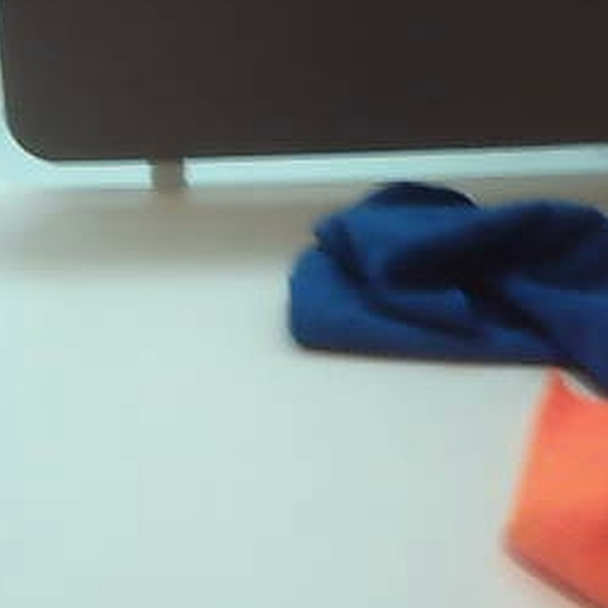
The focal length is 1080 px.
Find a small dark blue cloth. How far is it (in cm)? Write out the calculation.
Position in the image: (489, 293)
Endpoints: (505, 362), (531, 201)
Size in the image = √((531 − 505)² + (362 − 201)²) = 163 px
Real size ≈ 7.9 cm
Depth = focal length × real size ÷ size in the image = 1080 × 7.9 ÷ 163 = 52.3 cm
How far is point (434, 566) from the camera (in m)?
0.371
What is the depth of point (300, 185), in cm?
71.7
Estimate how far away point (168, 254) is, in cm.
61.4
